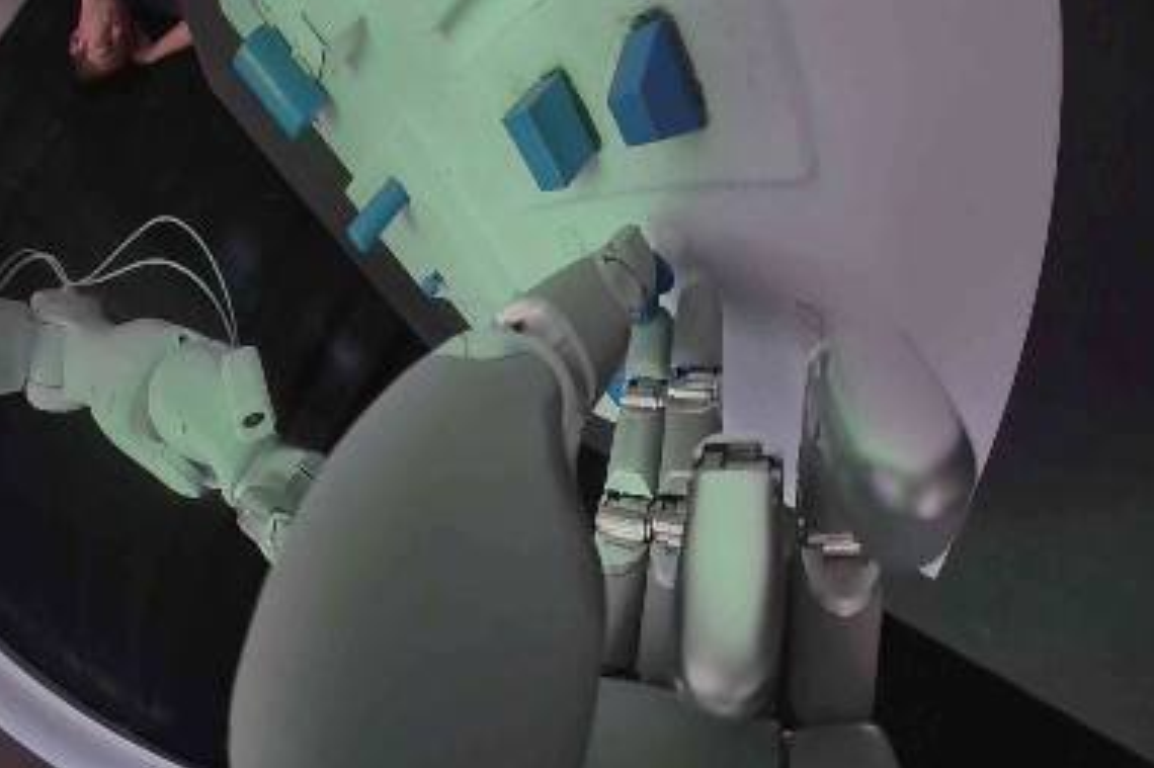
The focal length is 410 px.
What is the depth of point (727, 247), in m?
0.114
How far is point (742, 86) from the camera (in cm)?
7.1
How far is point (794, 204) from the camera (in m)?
0.088
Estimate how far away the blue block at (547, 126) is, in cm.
9.6
